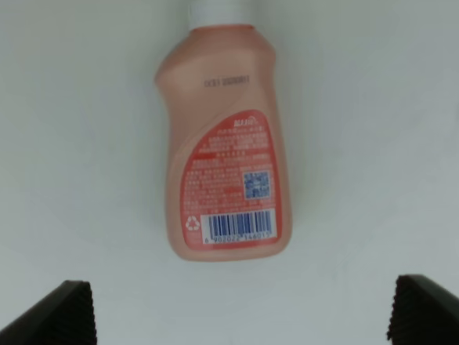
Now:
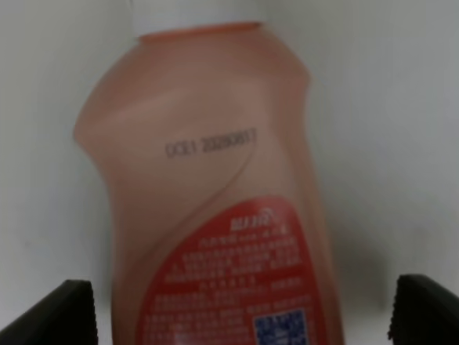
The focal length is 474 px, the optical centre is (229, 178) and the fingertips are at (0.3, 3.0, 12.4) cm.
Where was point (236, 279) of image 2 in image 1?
[235, 152]
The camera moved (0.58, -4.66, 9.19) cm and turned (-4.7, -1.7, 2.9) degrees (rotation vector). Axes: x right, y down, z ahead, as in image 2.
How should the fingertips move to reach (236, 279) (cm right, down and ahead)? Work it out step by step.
In image 1: (235, 152)
Lens distortion: small
Corrected for the turn = (235, 152) rotated by (4.7, 1.7, -2.9) degrees = (247, 112)
Shift in y = 112 - 279 = -167 px
Pixels from centre = 112 - 178 = -66 px
Depth = (focal length * move down - pixels from centre * move ahead) / shift = (474 * (-4.66) - (-66) * 9.19) / (-167) = (-2208.84 - (-606.54)) / (-167) = -1602.3 / (-167) = 9.6 cm
Right of the camera = (x - centre x) * depth / focal length = (236 - 229) * 9.6 / 474 = 0.1 cm
Down from the camera = (y - centre y) * depth / focal length = (279 - 178) * 9.6 / 474 = 2.0 cm
Offset = (right, down, depth) - fingertips = (0.1, 2.0, 9.6) - (0.3, 3.0, 12.4) = (-0.2, -1.0, -2.8) cm
Between the fingers? no
